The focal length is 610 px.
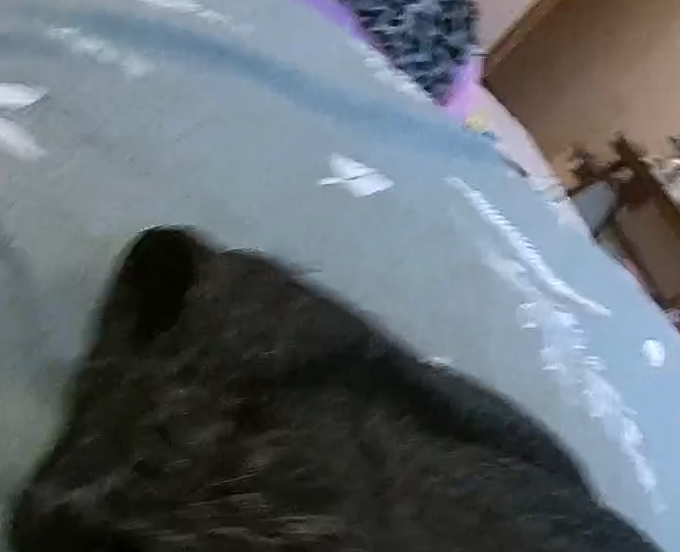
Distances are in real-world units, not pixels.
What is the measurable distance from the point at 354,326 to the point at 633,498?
1.354 ft

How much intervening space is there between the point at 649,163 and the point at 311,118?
339.0 centimetres

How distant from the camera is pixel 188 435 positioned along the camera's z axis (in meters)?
0.16

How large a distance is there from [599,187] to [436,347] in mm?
3616

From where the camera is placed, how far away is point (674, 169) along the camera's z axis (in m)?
3.05

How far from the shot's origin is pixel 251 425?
17.5 cm

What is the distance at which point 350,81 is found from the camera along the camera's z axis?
1.857 ft

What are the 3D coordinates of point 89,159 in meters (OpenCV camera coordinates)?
(-0.108, -0.055, 0.251)

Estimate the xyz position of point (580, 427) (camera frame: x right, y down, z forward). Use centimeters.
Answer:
(21.1, 11.8, 48.4)

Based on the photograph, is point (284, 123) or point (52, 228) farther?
point (284, 123)

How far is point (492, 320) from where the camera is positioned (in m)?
0.48

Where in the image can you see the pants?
(326, 429)

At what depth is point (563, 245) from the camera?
2.555 ft

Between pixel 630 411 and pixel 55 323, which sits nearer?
pixel 55 323

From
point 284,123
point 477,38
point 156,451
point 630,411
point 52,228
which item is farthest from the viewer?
point 477,38

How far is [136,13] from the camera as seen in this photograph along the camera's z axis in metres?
0.38

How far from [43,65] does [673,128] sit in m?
4.06

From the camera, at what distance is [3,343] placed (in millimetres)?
161
